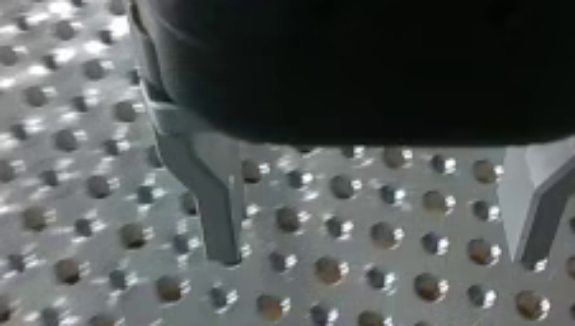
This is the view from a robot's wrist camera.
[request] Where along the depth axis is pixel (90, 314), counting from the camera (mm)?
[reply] 208 millimetres
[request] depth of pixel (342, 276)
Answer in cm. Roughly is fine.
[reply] 22 centimetres
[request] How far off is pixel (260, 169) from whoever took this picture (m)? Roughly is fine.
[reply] 0.23 metres
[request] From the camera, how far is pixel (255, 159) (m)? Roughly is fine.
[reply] 0.24 metres
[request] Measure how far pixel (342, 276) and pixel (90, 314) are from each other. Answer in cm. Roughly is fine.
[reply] 7 centimetres
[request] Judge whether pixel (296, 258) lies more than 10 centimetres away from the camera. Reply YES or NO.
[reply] YES
